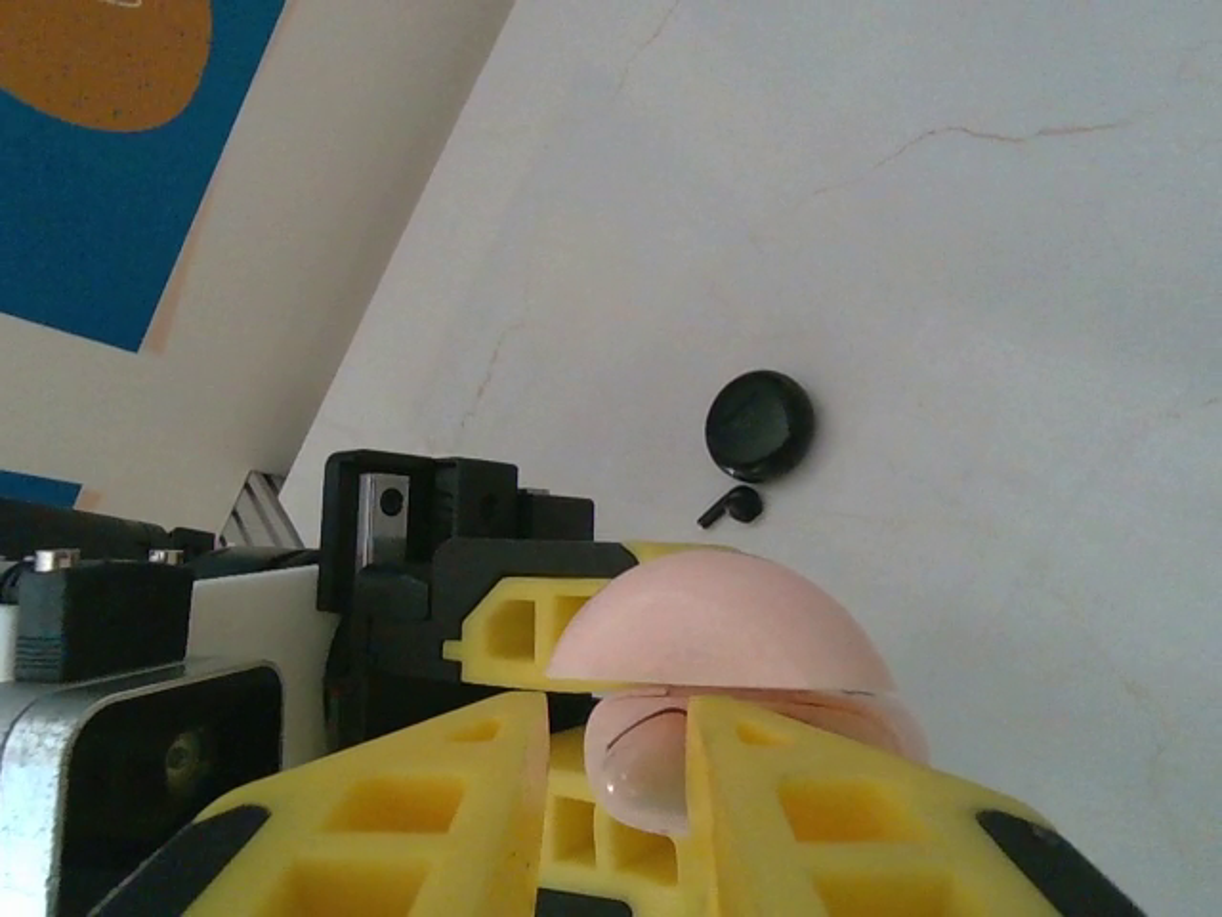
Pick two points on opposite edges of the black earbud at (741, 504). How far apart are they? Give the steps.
Real span ≈ 2.4 cm
Edges: (709, 509), (762, 501)
Span in the image = √((762 − 709)² + (509 − 501)²) = 54 px
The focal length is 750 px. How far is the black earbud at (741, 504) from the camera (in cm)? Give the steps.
Distance from the camera = focal length × real span ÷ span in the image = 750 × 2.4 ÷ 54 = 33.3 cm
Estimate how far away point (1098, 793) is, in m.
0.225
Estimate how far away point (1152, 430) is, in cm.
23.8
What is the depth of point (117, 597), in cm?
10.9
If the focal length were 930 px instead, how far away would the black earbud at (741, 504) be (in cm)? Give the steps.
Distance from the camera = focal length × real span ÷ span in the image = 930 × 2.4 ÷ 54 = 41.3 cm
